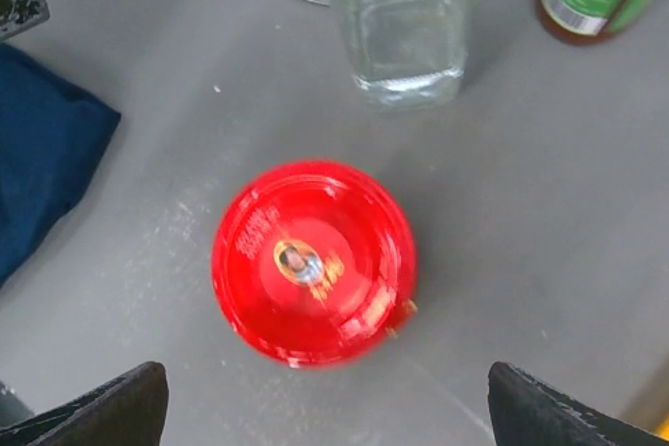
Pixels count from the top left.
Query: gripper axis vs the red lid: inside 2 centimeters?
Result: Yep
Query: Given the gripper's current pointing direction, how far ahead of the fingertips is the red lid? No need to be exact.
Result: ~4 centimeters
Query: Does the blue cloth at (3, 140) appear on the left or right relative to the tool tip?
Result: Left
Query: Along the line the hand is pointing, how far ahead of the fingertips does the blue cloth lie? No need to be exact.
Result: ~18 centimeters
